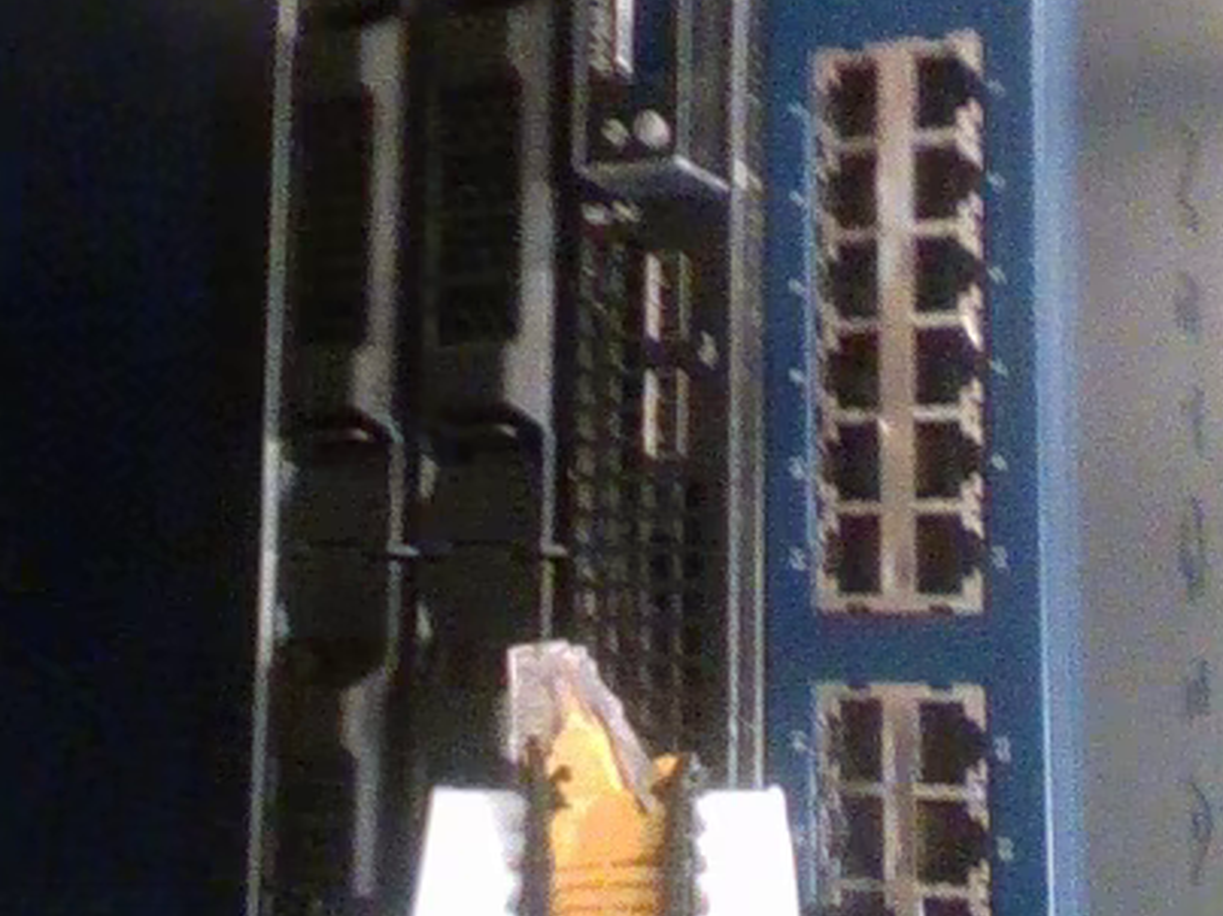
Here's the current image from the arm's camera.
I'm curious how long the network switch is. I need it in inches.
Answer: 3.5 in.
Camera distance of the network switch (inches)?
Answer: 10.9 in.
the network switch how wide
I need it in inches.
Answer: 1.0 in.
